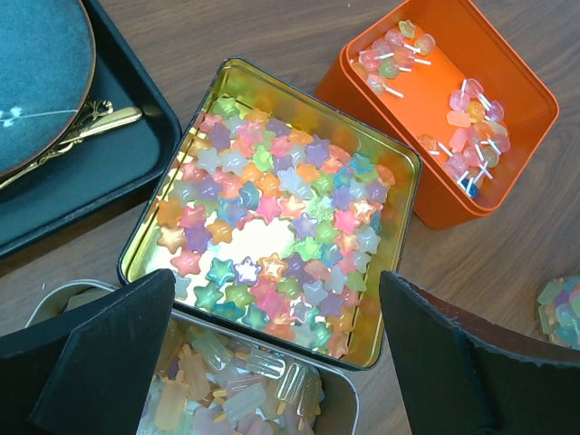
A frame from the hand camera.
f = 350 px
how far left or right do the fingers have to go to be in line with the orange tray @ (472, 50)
Right by 20.0 cm.

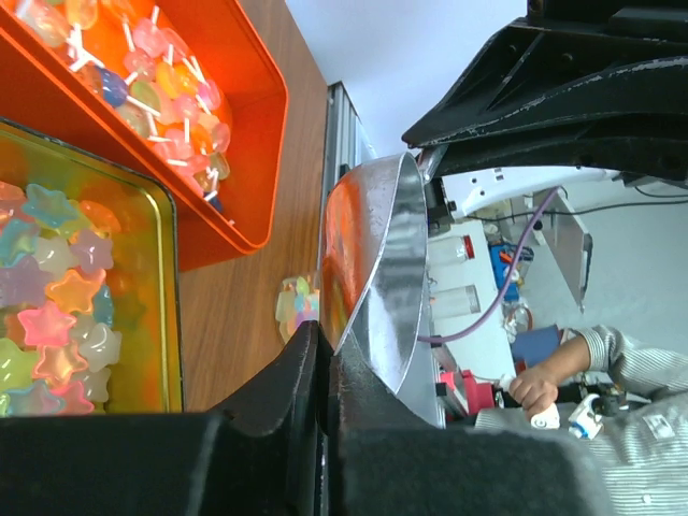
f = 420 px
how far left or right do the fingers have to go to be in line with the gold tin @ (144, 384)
Left by 8.7 cm.

